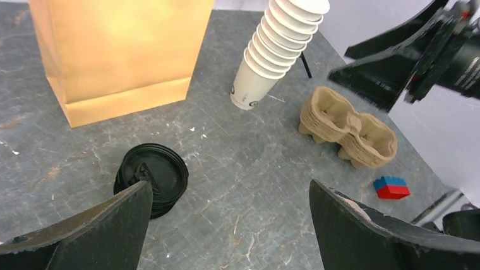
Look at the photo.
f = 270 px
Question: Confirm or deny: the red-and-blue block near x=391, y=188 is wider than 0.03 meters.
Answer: yep

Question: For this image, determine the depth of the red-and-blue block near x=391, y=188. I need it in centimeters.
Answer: The camera is 58.6 centimeters from the red-and-blue block near x=391, y=188.

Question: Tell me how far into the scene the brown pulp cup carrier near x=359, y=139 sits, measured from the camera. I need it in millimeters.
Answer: About 549 millimeters.

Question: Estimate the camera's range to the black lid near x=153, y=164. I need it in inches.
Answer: Roughly 15.1 inches.

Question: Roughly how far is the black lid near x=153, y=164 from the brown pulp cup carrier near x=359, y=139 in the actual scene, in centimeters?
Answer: It comes to 40.6 centimeters.

